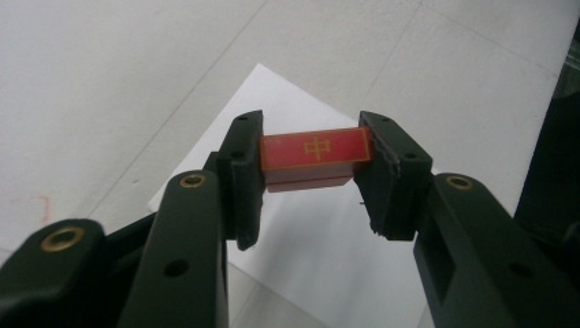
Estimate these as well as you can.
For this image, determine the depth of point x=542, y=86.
20.2cm
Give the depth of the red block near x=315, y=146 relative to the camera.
9.7cm
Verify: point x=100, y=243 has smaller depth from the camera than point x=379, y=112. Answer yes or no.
yes
